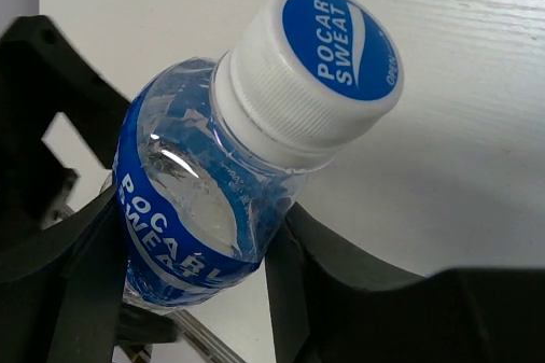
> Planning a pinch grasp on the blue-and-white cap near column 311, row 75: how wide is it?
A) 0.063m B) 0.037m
B) 0.037m
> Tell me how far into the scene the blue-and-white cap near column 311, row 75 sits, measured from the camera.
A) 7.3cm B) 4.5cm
A) 7.3cm
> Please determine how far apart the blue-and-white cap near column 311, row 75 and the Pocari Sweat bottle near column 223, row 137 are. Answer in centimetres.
2.6cm.
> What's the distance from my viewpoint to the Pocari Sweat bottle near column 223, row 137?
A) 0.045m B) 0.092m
B) 0.092m
